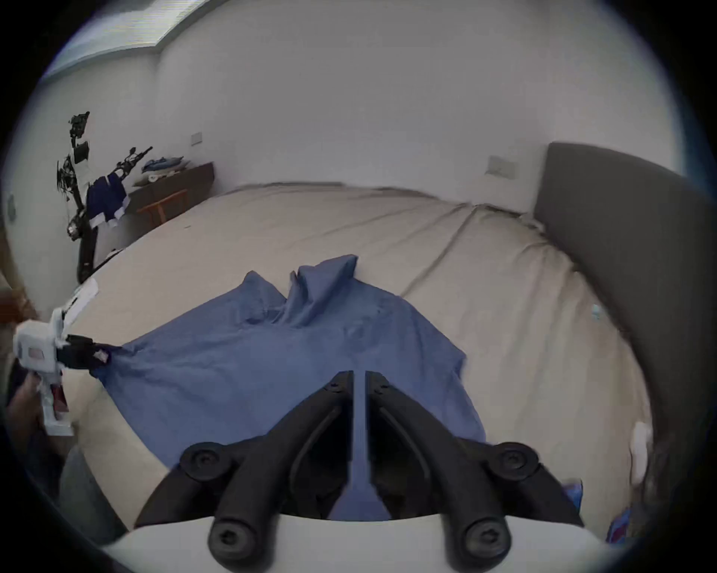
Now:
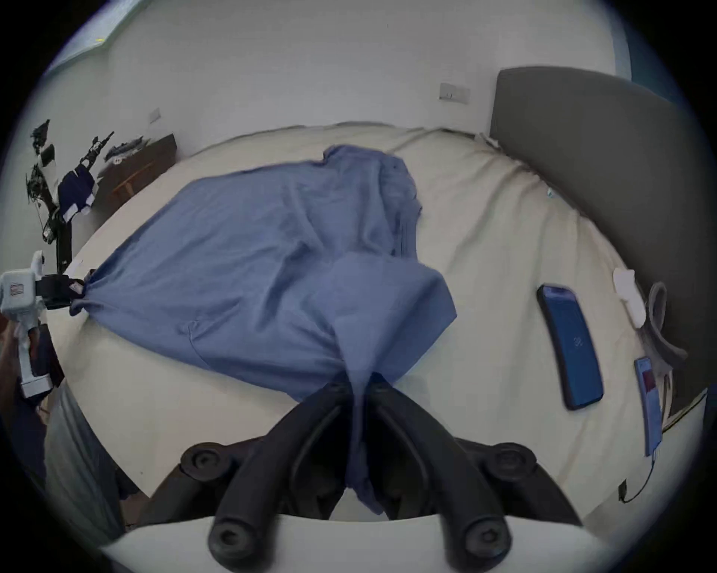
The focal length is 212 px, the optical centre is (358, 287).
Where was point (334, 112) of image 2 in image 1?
[377, 175]
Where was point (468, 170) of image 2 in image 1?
[519, 296]
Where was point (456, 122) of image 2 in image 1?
[501, 199]
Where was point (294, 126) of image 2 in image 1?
[335, 183]
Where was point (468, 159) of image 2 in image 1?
[518, 270]
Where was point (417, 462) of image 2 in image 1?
on the gripper
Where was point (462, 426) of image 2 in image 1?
out of view
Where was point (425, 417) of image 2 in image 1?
on the gripper
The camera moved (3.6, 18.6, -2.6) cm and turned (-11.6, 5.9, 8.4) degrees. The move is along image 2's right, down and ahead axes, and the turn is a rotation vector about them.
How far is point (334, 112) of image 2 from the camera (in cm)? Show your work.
In image 1: (377, 175)
Lens distortion: too large to triangulate
Estimated depth ≈ 97.2 cm
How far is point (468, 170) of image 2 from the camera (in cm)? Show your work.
In image 1: (519, 296)
Lens distortion: too large to triangulate
Estimated depth ≈ 44.4 cm
